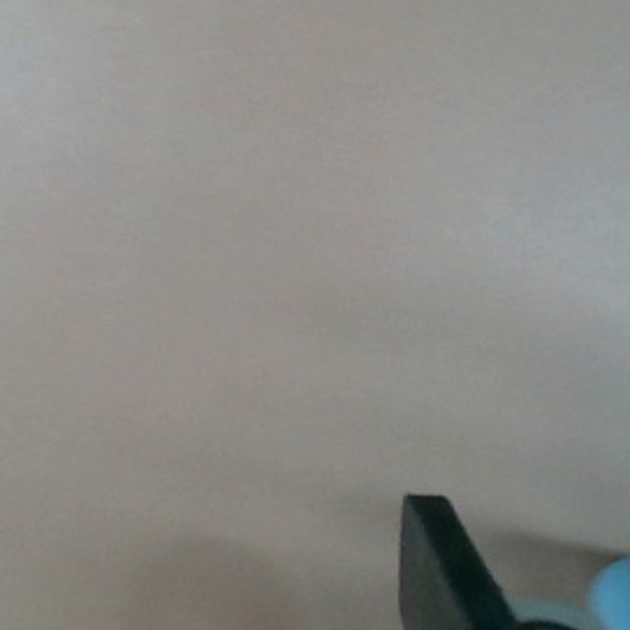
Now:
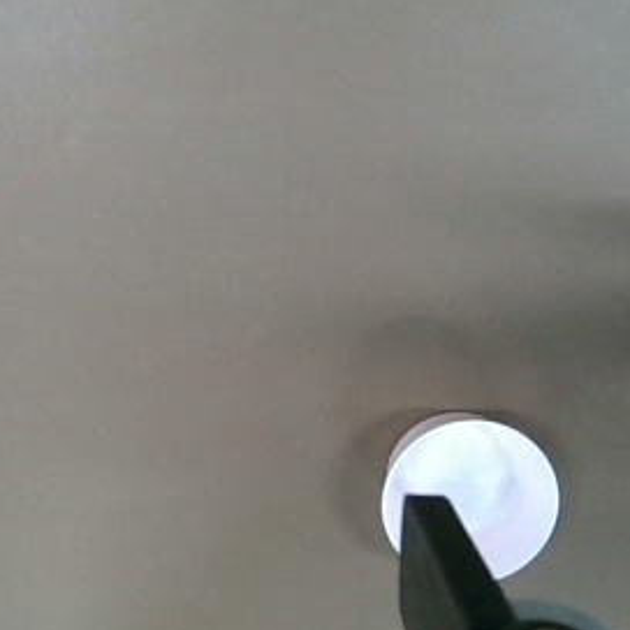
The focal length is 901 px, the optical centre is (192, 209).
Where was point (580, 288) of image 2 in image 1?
[391, 543]
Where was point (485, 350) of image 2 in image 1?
[285, 588]
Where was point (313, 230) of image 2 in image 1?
[135, 428]
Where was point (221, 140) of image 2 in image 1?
[61, 318]
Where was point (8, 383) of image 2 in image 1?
out of view
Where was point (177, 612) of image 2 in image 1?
out of view
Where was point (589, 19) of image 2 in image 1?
[445, 278]
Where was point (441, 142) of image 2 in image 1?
[279, 367]
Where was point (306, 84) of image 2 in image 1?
[158, 281]
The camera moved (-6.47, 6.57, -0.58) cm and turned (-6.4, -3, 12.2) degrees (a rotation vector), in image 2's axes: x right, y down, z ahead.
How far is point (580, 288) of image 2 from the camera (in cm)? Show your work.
Match in image 1: (391, 543)
Lens distortion: small
Without the rotation = (391, 543) rotated by (6.4, 3, -12.2) degrees = (489, 384)
Shift in y = 384 - 288 = 96 px
Pixels from centre = 384 - 209 = 175 px
Depth = (focal length × move down - pixels from centre × move ahead) / shift = (901 × 6.57 - 175 × (-0.58)) / 96 = (5919.57 - (-101.5)) / 96 = 6021.07 / 96 = 62.7 cm
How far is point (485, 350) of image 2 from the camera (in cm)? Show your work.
Match in image 1: (285, 588)
Lens distortion: small
Without the rotation = (285, 588) rotated by (6.4, 3, -12.2) degrees = (394, 446)
Shift in y = 446 - 350 = 96 px
Pixels from centre = 446 - 209 = 237 px
Depth = (focal length × move down - pixels from centre × move ahead) / shift = (901 × 6.57 - 237 × (-0.58)) / 96 = (5919.57 - (-137.46)) / 96 = 6057.03 / 96 = 63.1 cm
